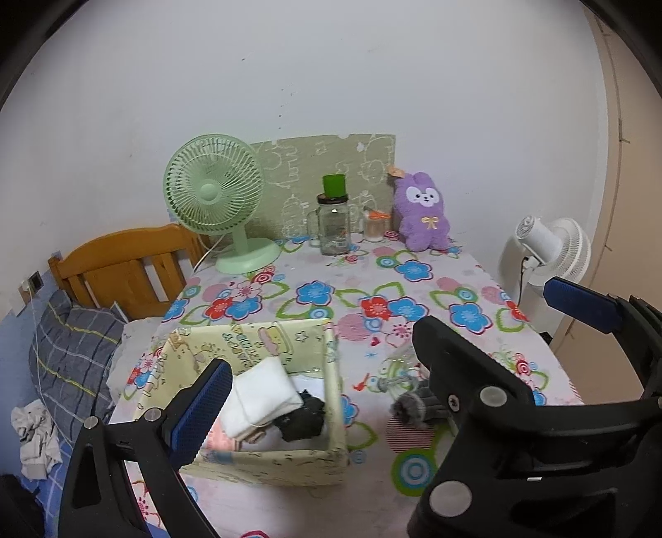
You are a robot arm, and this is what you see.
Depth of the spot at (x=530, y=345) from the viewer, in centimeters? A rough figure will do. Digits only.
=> 32
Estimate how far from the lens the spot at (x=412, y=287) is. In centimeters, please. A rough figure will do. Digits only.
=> 48
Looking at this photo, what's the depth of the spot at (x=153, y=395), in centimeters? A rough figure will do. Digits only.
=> 20
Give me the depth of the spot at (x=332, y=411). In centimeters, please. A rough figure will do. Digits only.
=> 18
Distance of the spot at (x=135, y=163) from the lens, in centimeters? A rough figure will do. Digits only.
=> 53
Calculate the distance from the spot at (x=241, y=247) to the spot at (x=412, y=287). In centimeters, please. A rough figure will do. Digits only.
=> 41
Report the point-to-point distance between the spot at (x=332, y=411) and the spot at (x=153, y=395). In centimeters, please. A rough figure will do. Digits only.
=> 18
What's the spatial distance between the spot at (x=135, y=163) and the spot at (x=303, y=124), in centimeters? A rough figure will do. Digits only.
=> 53
